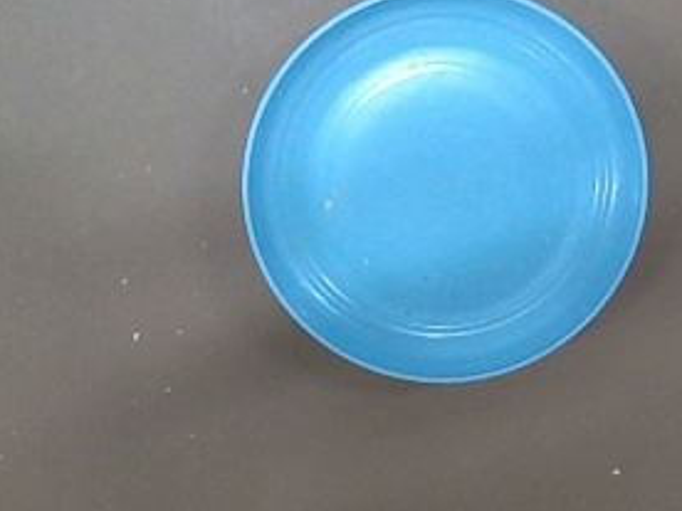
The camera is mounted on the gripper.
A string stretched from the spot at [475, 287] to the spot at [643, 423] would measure 12.5 centimeters.
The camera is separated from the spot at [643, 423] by 51.7 centimeters.
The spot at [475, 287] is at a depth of 49.1 centimeters.
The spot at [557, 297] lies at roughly 48.5 centimeters from the camera.
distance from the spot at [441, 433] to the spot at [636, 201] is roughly 16.3 centimeters
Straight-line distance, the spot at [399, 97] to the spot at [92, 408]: 23.3 centimeters.
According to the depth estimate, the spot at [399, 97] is 46.9 centimeters from the camera.
